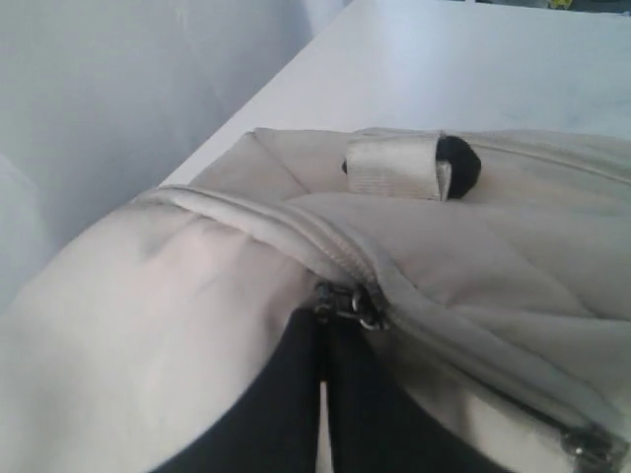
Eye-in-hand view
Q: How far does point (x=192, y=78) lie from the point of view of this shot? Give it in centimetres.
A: Point (x=192, y=78) sits about 59.9 centimetres away.
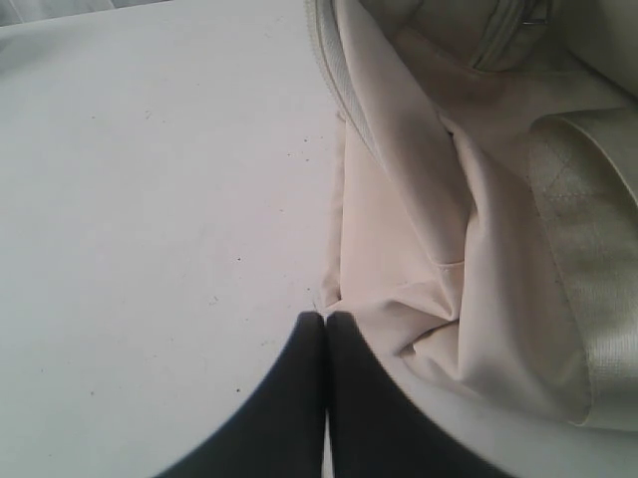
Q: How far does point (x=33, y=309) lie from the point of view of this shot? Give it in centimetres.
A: Point (x=33, y=309) sits about 31.5 centimetres away.
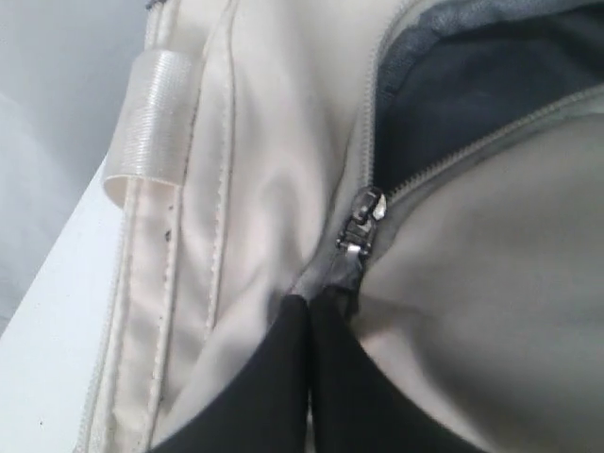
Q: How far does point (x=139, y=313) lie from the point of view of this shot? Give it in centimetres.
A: Point (x=139, y=313) sits about 12.1 centimetres away.
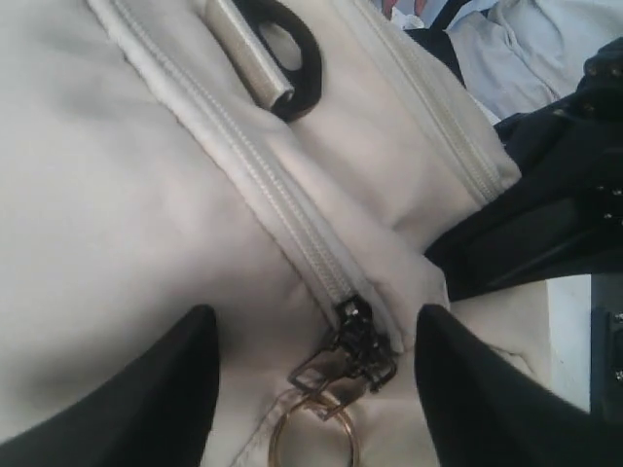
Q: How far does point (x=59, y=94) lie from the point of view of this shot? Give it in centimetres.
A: Point (x=59, y=94) sits about 11.4 centimetres away.
